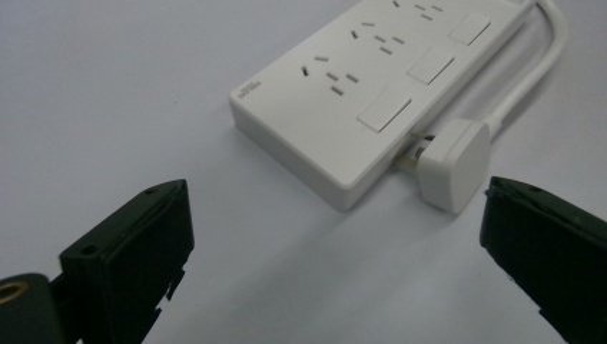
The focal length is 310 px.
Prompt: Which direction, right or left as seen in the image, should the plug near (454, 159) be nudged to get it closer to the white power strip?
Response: left

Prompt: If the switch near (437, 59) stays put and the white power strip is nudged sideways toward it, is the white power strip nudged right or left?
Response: right

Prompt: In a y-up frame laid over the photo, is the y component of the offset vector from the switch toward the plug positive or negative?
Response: negative

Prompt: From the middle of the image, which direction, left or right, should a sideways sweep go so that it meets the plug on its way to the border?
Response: right

